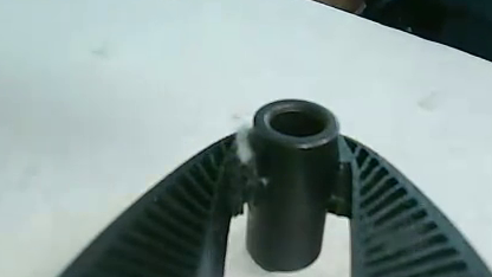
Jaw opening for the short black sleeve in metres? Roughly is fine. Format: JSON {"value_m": 0.02}
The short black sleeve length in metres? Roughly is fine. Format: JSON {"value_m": 0.04}
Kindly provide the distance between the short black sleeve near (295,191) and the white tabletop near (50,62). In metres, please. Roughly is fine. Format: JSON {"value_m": 0.35}
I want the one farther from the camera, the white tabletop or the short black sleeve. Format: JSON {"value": "white tabletop"}
